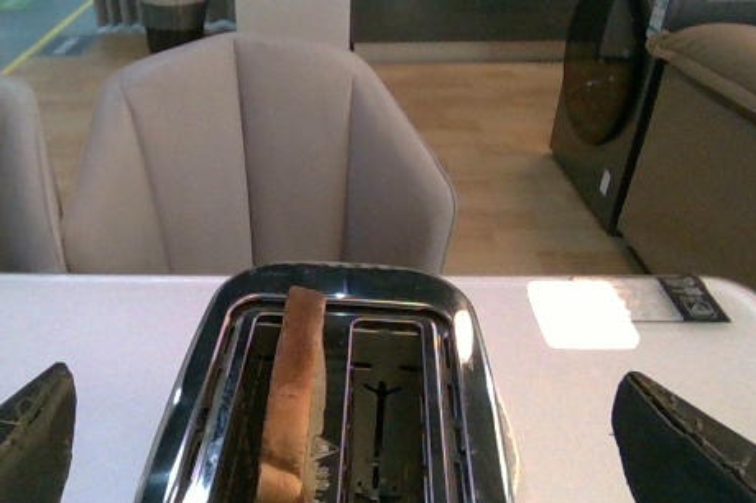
From fingertips to the bread, what's the distance (centimetres)? Return JSON.
=> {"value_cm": 16.0}
